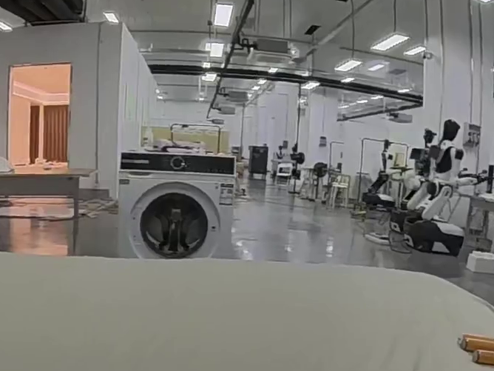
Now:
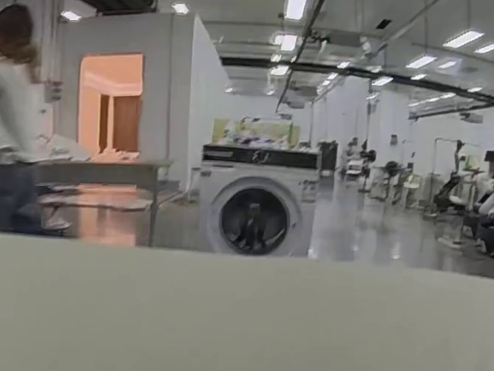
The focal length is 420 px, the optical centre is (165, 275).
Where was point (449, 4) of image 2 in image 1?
[376, 8]
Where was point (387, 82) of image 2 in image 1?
[316, 86]
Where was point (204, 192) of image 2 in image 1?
[123, 199]
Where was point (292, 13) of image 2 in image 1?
[220, 20]
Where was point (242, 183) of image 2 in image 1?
[160, 189]
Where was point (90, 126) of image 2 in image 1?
[20, 136]
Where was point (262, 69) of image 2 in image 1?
[192, 76]
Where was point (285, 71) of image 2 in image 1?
[215, 77]
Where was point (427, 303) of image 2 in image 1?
[324, 295]
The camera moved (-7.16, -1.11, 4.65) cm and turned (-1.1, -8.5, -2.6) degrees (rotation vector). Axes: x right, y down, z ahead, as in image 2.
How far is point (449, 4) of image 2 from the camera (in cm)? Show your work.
In image 1: (376, 8)
Lens distortion: too large to triangulate
Estimated depth ≈ 569.9 cm
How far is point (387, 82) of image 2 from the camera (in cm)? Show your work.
In image 1: (316, 86)
Lens distortion: too large to triangulate
Estimated depth ≈ 665.3 cm
